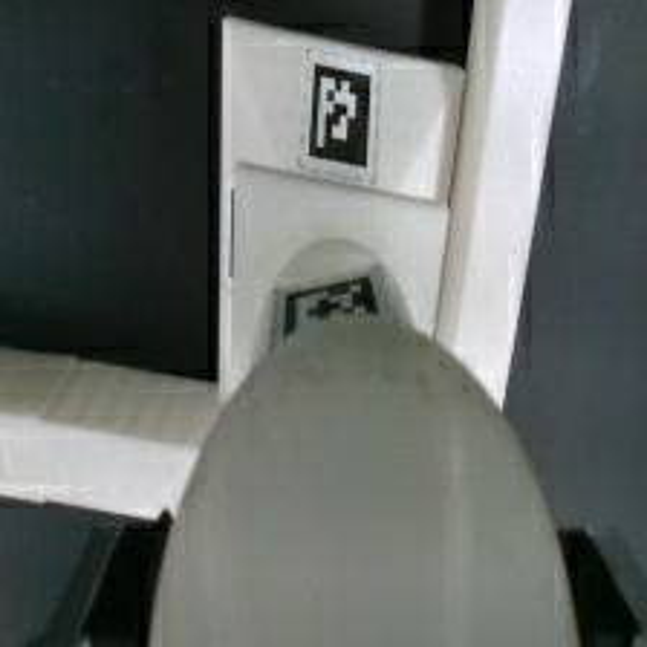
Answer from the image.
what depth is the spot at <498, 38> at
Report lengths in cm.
13.9 cm from the camera.
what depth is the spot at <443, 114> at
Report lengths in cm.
16.1 cm from the camera.
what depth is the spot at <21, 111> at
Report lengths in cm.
17.6 cm from the camera.
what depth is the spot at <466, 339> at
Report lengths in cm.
16.2 cm from the camera.
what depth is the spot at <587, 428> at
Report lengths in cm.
20.4 cm from the camera.
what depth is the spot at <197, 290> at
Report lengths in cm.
19.2 cm from the camera.
